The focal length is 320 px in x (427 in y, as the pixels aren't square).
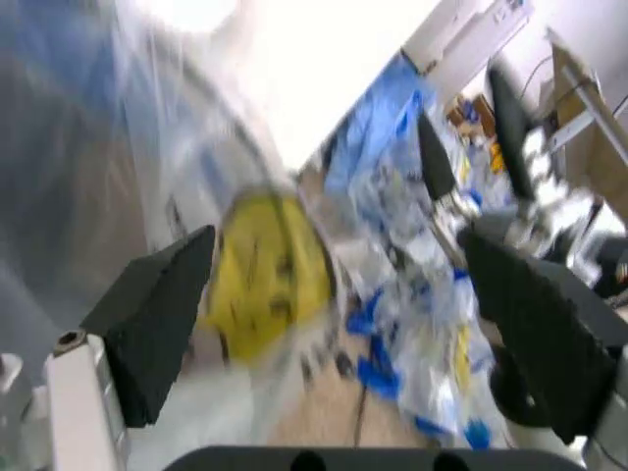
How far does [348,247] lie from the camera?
2.550ft

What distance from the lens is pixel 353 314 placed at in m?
0.778

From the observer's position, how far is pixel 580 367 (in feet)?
0.265

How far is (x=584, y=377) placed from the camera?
8.0 cm

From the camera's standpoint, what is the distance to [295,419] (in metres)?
0.579

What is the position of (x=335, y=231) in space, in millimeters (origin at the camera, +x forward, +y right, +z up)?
(812, 57, 16)

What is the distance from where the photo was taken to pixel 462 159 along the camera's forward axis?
44.20 inches

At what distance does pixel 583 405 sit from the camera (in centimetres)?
8.0

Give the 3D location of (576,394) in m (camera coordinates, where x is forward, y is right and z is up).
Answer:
(0.082, 0.068, -0.030)

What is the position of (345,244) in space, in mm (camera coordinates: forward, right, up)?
(780, 81, -10)

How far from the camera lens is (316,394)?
633 millimetres

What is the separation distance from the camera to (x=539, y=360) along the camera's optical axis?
9.4 cm
